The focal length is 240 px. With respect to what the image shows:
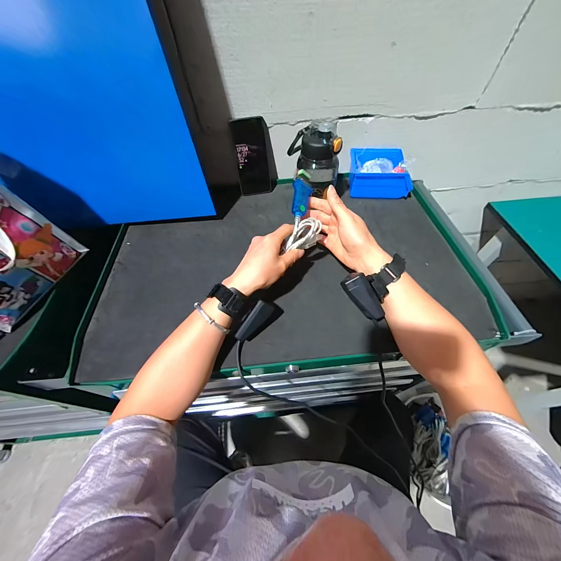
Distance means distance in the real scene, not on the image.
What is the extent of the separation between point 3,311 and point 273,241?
0.479 meters

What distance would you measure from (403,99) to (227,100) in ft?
1.206

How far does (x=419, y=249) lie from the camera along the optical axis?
1.558 feet

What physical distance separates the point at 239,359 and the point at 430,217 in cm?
49.7

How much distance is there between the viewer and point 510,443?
22.7 centimetres

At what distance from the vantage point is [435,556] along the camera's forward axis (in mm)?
187

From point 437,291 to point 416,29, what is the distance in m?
0.464

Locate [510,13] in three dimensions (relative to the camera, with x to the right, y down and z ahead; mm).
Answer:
(401, -465, 412)

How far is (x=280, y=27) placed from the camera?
396mm

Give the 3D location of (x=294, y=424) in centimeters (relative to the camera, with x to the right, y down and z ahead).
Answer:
(6.3, 65.9, 108.5)

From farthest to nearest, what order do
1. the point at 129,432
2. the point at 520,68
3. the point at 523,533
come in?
the point at 520,68 > the point at 129,432 > the point at 523,533

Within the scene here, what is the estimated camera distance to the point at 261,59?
0.426 m

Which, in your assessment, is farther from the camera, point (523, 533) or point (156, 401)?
point (156, 401)

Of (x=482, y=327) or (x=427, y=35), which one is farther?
(x=427, y=35)

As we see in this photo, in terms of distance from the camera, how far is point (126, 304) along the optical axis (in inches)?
17.20

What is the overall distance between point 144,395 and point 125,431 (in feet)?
0.129

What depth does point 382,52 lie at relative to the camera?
1.435 ft

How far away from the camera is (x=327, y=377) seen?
0.486m

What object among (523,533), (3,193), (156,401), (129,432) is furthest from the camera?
(3,193)

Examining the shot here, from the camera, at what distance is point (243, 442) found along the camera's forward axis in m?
1.033

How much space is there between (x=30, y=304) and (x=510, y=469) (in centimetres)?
71.1

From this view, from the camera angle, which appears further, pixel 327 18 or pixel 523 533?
pixel 327 18

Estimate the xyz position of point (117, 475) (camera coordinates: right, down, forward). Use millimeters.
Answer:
(-158, 189, 229)
